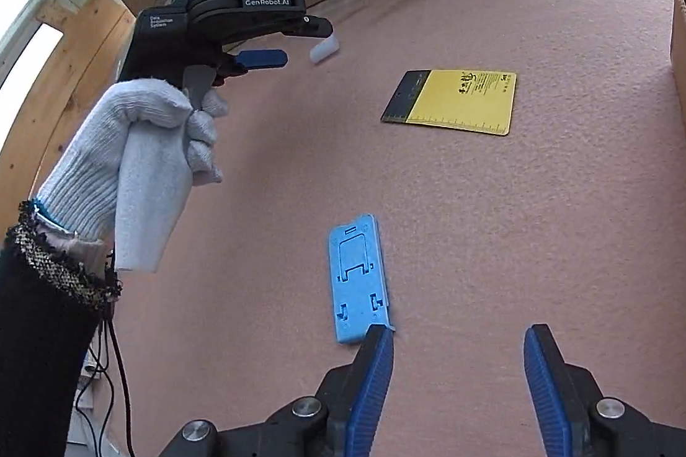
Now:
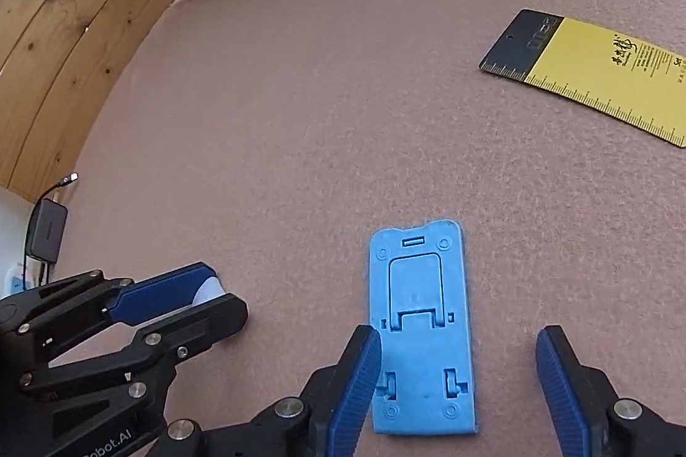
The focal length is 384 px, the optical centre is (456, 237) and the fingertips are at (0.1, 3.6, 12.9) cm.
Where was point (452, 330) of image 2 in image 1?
[372, 273]
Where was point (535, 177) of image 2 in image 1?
[414, 179]
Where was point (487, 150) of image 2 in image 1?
[388, 170]
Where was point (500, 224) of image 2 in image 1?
[397, 210]
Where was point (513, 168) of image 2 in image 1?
[402, 176]
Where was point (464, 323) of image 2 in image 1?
[379, 269]
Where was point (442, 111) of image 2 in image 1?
[362, 152]
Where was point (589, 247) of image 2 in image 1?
[445, 211]
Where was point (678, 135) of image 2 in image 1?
[501, 128]
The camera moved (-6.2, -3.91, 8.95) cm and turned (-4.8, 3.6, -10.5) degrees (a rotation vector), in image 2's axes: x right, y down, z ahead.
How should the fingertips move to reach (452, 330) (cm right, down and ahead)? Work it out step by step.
Match in image 1: (372, 273)
Lens distortion: small
With the camera's turn undone = (372, 273) rotated by (4.8, -3.6, 10.5) degrees = (344, 223)
Parallax in x = 344 − 452 = -108 px
Pixels from centre = 344 − 456 = -112 px
Depth = (focal length × move right − pixels from centre × move ahead) / parallax = (384 × (-6.2) − (-112) × 8.95) / (-108) = (-2380.8 − (-1002.4)) / (-108) = -1378.4 / (-108) = 12.8 cm
Right of the camera = (x − centre x) × depth / focal length = (452 − 456) × 12.8 / 384 = -0.1 cm
Down from the camera = (y − centre y) × depth / focal length = (330 − 237) × 12.8 / 384 = 3.1 cm
Offset = (right, down, depth) − fingertips = (-0.1, 3.1, 12.8) − (0.1, 3.6, 12.9) = (-0.2, -0.5, -0.1) cm
If I closed now, would that point be between the fingertips? yes
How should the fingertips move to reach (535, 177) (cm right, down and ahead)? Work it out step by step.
Match in image 1: (414, 179)
Lens distortion: small
With the camera's turn undone = (414, 179) rotated by (4.8, -3.6, 10.5) degrees = (403, 136)
Parallax in x = 403 − 535 = -132 px
Pixels from centre = 403 − 456 = -53 px
Depth = (focal length × move right − pixels from centre × move ahead) / parallax = (384 × (-6.2) − (-53) × 8.95) / (-132) = (-2380.8 − (-474.35)) / (-132) = -1906.45 / (-132) = 14.4 cm
Right of the camera = (x − centre x) × depth / focal length = (535 − 456) × 14.4 / 384 = 3.0 cm
Down from the camera = (y − centre y) × depth / focal length = (177 − 237) × 14.4 / 384 = -2.2 cm
Offset = (right, down, depth) − fingertips = (3.0, -2.2, 14.4) − (0.1, 3.6, 12.9) = (2.9, -5.8, 1.5) cm
If I closed now, would that point be between the fingertips? no
